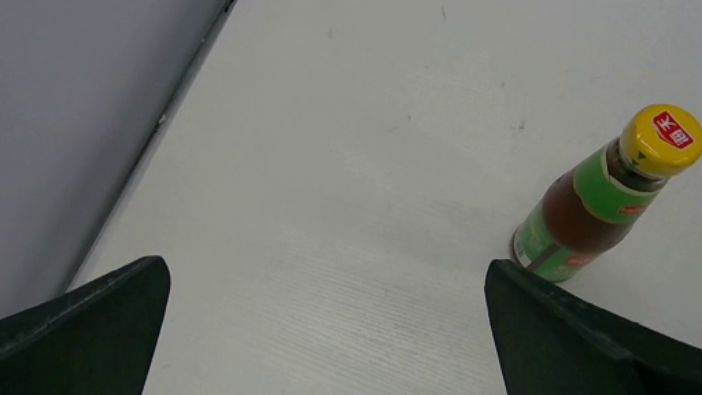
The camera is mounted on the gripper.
**Question:** What's the depth of the yellow cap at column 664, row 140 in this frame?
**Answer:** 23 centimeters

**Question:** Horizontal alignment with the yellow cap at column 664, row 140 requires moving which way, left or right?
**Answer:** Right

